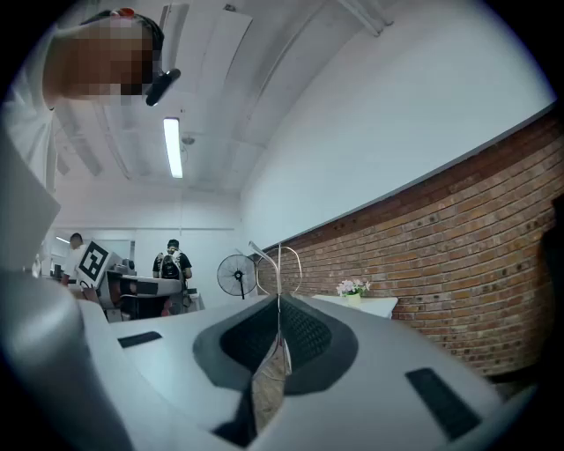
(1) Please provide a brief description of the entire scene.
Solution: The scene is an indoor room with a white ceiling, a white upper wall and a brick lower wall on the right. A pale gripper with black pads occupies the foreground, while a fan, a pot of flowers and people are visible beyond it. Part of another person, with a blurred patch over them, appears at the upper left.
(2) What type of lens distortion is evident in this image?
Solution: Wide-angle fisheye distortion
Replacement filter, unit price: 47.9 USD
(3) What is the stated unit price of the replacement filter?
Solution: 47.9 USD
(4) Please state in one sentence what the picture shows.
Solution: The picture shows a fisheye view of an indoor workspace with a gripper in the foreground and people in the background.
(5) Is the camera more than 2.1 ft away from the ceiling tube near (174,148)? Return JSON.
Solution: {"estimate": true}
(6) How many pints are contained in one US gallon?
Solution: One US gallon contains eight US pints.
(7) In this picture, how far from the camera is the spot at (190,194)? I need it in feet. Return JSON.
Solution: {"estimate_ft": 9.2}
